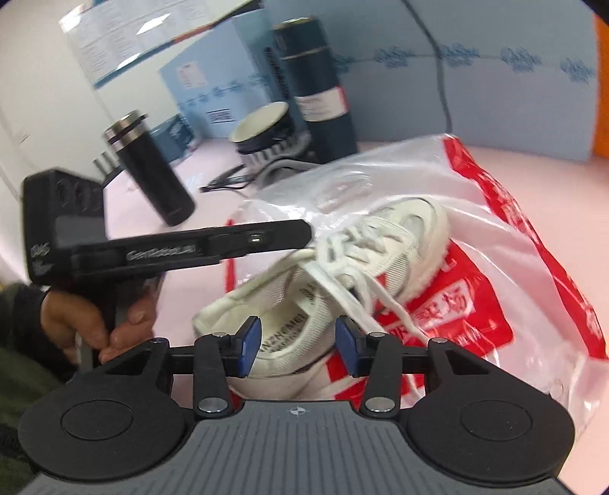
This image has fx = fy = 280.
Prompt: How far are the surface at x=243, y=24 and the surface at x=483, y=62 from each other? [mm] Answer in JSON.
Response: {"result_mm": 390}

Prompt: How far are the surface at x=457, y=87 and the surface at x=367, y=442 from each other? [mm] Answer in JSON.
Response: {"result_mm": 402}

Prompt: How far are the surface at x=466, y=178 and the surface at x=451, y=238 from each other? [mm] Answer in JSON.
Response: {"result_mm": 74}

